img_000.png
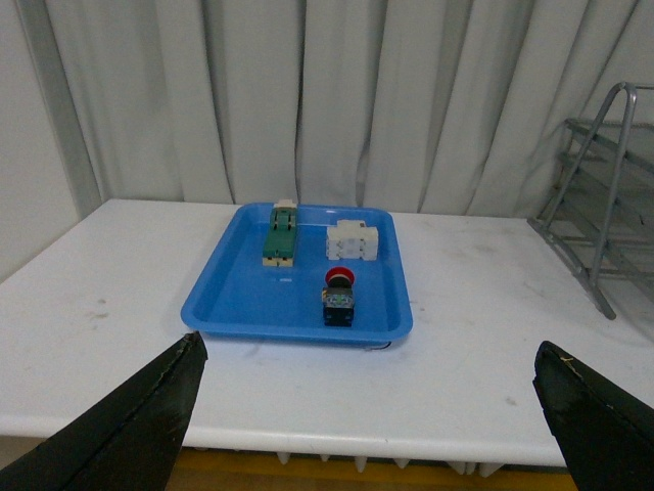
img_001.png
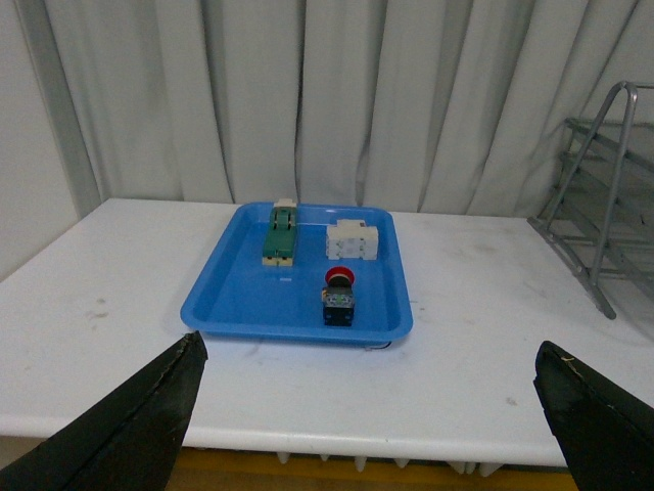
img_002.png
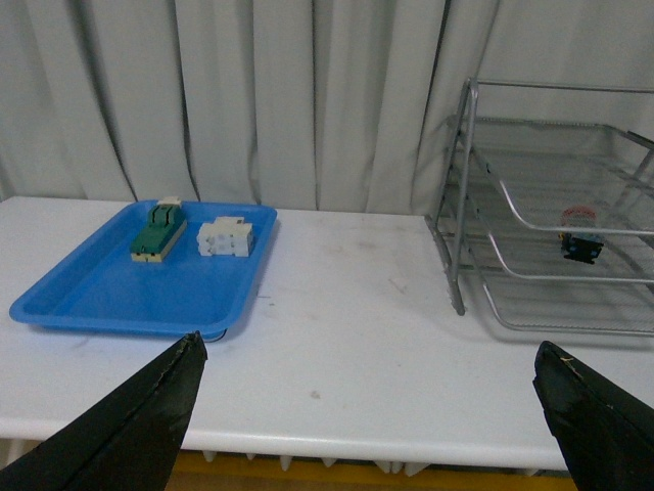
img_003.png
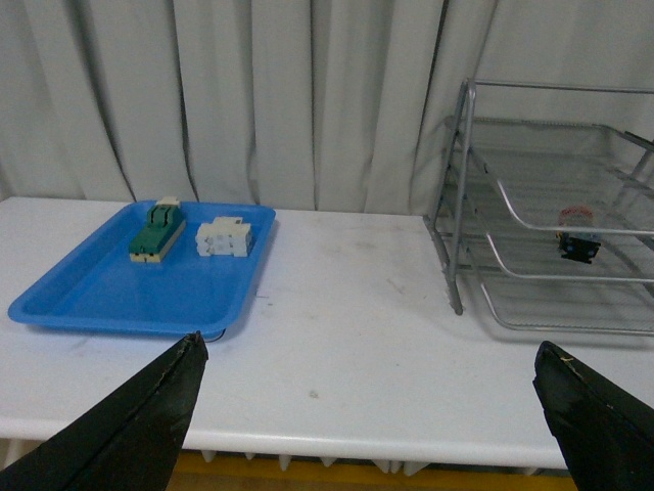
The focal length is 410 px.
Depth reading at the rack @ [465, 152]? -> roughly 49.3 cm
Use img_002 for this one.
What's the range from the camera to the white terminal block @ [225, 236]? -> roughly 60.9 cm
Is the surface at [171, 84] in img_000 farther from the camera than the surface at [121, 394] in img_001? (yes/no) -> yes
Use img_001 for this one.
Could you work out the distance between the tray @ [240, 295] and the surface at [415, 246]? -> roughly 28.9 cm
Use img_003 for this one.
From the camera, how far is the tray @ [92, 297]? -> roughly 53.3 cm
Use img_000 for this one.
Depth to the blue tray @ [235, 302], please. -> roughly 51.9 cm
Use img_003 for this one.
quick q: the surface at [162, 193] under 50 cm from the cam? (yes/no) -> no
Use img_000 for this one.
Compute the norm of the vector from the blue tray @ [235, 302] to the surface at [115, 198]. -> roughly 40.9 cm
